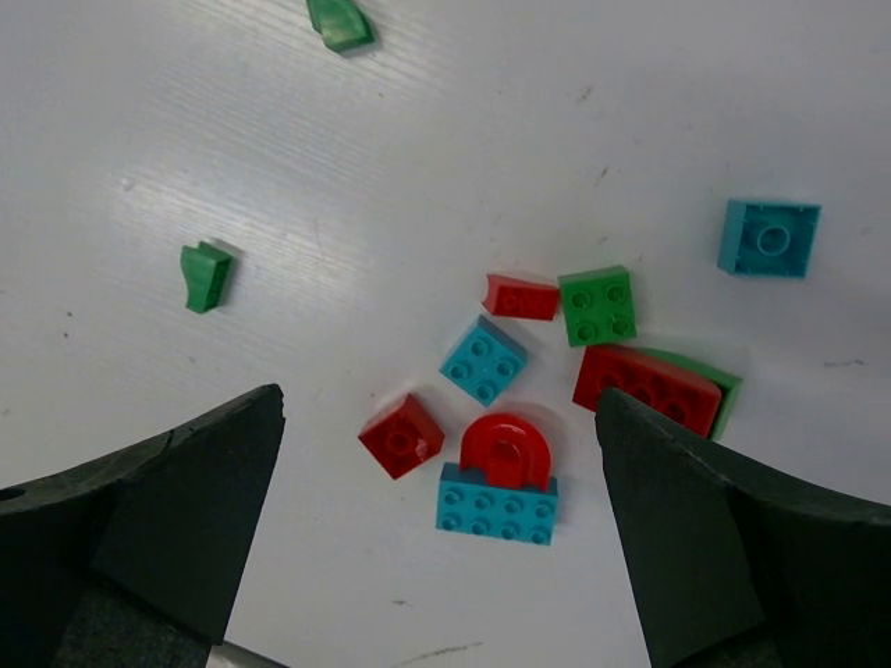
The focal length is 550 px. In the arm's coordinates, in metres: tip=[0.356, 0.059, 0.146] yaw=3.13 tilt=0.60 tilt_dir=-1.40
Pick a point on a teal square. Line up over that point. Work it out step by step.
Teal square: at (483, 359)
Going straight down, the gripper lands at: (481, 294)
Error right in the picture ≈ 0.002 m
Error up in the picture ≈ -0.029 m
Picture right, in the arm's axes = (cos(yaw), sin(yaw)) = (cos(3.13), sin(3.13)) = (-1.000, 0.012)
Picture up, in the arm's axes = (-sin(yaw), cos(yaw)) = (-0.012, -1.000)
Move = error right × picture right + error up × picture up = 0.002 × (-1.000, 0.012) + (-0.029) × (-0.012, -1.000) = (-0.002, 0.029) m
Goal = tip + move = (0.356, 0.059) + (-0.002, 0.029) = (0.354, 0.088) m
Length of the move = √((-0.002)² + 0.029²) = 0.029 m
Lined up before the move (within 0.02 m)? 0.029 ≥ 0.02, so no
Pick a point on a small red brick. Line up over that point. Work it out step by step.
Small red brick: at (401, 434)
Going straight down, the gripper lands at: (481, 294)
Error right in the picture ≈ -0.040 m
Error up in the picture ≈ -0.073 m
Picture right, in the arm's axes = (cos(yaw), sin(yaw)) = (cos(3.13), sin(3.13)) = (-1.000, 0.012)
Picture up, in the arm's axes = (-sin(yaw), cos(yaw)) = (-0.012, -1.000)
Move = error right × picture right + error up × picture up = -0.040 × (-1.000, 0.012) + (-0.073) × (-0.012, -1.000) = (0.041, 0.073) m
Goal = tip + move = (0.356, 0.059) + (0.041, 0.073) = (0.397, 0.132) m
Length of the move = √(0.041² + 0.073²) = 0.084 m
Lined up before the move (within 0.02 m)? 0.084 ≥ 0.02, so no
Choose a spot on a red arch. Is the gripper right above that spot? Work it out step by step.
Red arch: at (506, 448)
Going straight down, the gripper lands at: (481, 294)
Error right in the picture ≈ 0.014 m
Error up in the picture ≈ -0.080 m
Picture right, in the arm's axes = (cos(yaw), sin(yaw)) = (cos(3.13), sin(3.13)) = (-1.000, 0.012)
Picture up, in the arm's axes = (-sin(yaw), cos(yaw)) = (-0.012, -1.000)
Move = error right × picture right + error up × picture up = 0.014 × (-1.000, 0.012) + (-0.080) × (-0.012, -1.000) = (-0.013, 0.080) m
Goal = tip + move = (0.356, 0.059) + (-0.013, 0.080) = (0.343, 0.139) m
Length of the move = √((-0.013)² + 0.080²) = 0.081 m
Lined up (within 0.02 m)? 0.081 ≥ 0.02, so no
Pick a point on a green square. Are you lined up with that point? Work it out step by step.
Green square: at (599, 306)
Going straight down, the gripper lands at: (481, 294)
Error right in the picture ≈ 0.056 m
Error up in the picture ≈ -0.001 m
Picture right, in the arm's axes = (cos(yaw), sin(yaw)) = (cos(3.13), sin(3.13)) = (-1.000, 0.012)
Picture up, in the arm's axes = (-sin(yaw), cos(yaw)) = (-0.012, -1.000)
Move = error right × picture right + error up × picture up = 0.056 × (-1.000, 0.012) + (-0.001) × (-0.012, -1.000) = (-0.056, 0.002) m
Goal = tip + move = (0.356, 0.059) + (-0.056, 0.002) = (0.300, 0.061) m
Length of the move = √((-0.056)² + 0.002²) = 0.056 m
Lined up (within 0.02 m)? 0.056 ≥ 0.02, so no
